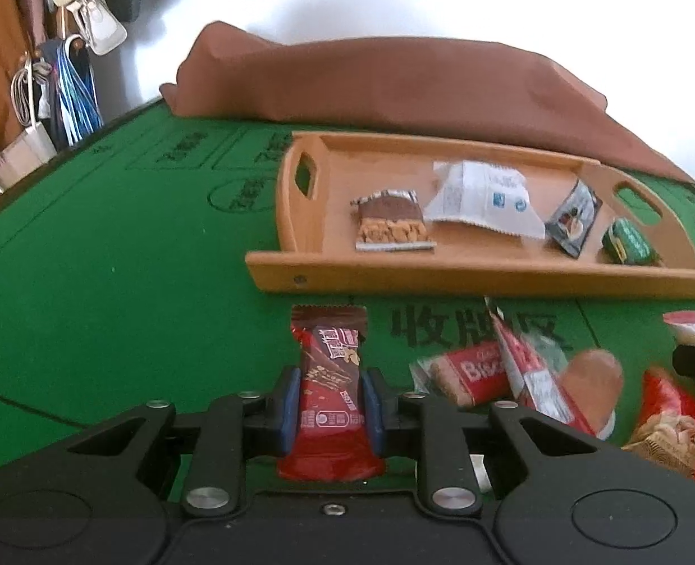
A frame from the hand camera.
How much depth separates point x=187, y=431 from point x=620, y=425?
about 94 mm
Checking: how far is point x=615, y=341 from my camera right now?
about 235 mm
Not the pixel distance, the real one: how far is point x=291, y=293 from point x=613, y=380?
about 193 mm
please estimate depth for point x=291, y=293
about 261 mm
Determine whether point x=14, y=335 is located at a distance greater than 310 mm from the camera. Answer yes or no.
no
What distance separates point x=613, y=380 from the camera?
about 173 mm
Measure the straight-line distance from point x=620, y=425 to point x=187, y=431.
about 211 mm
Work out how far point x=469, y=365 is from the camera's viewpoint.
about 206 mm
